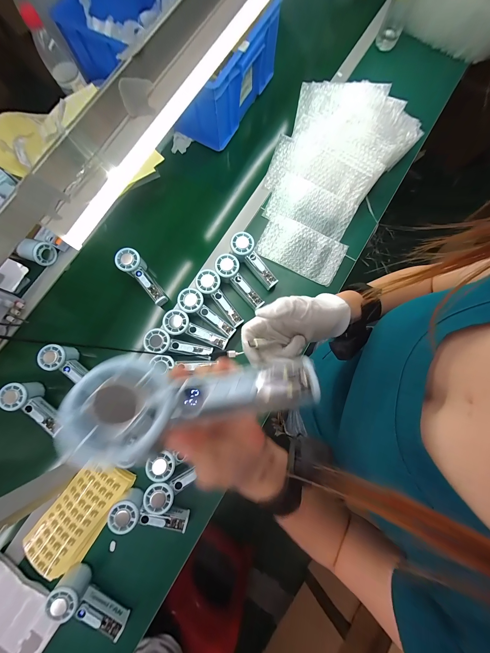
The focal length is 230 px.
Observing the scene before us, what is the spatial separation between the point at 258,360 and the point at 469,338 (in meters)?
0.171

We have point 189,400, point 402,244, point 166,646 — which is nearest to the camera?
point 189,400

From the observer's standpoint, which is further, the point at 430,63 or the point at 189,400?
the point at 430,63

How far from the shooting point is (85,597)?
445 millimetres

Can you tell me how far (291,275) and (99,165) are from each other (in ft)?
1.519

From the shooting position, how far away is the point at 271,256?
59.9 cm

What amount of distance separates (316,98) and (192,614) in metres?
1.617

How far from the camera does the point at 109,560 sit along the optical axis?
523 millimetres

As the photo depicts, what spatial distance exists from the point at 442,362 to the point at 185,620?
1.147 m

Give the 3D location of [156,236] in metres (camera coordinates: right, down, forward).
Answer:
(-0.292, -0.299, 0.759)

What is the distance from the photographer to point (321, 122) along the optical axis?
55.9 cm

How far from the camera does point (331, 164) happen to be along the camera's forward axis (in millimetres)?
562

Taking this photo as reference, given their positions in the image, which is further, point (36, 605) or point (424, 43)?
point (424, 43)

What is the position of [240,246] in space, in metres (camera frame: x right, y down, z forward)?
(-0.012, -0.192, 0.549)

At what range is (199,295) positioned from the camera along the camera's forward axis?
530 millimetres

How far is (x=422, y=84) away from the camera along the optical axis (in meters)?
0.783

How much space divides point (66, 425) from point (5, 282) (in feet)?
2.139

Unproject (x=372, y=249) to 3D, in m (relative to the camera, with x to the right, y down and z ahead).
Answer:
(0.785, -0.473, 1.410)

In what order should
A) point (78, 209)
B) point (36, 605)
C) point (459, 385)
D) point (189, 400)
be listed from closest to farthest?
point (189, 400) → point (459, 385) → point (78, 209) → point (36, 605)

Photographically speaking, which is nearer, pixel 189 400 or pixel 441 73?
pixel 189 400

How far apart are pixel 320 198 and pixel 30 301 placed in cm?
79.4

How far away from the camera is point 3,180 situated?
57.5 cm

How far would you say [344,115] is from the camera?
553mm
